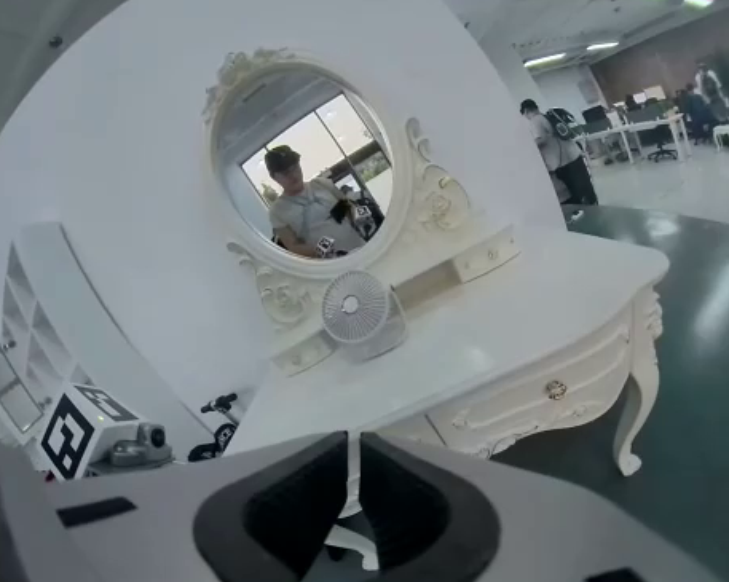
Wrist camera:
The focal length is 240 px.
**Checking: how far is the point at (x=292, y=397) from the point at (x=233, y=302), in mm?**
roughly 392 millimeters

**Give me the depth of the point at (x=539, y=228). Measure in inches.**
roughly 23.4 inches

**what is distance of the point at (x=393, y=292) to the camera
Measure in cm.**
roughly 47.3 centimeters

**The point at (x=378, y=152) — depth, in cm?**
roughly 63.3 centimeters

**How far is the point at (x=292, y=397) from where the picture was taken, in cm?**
roughly 53.7 centimeters

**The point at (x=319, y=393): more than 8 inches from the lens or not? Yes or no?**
yes

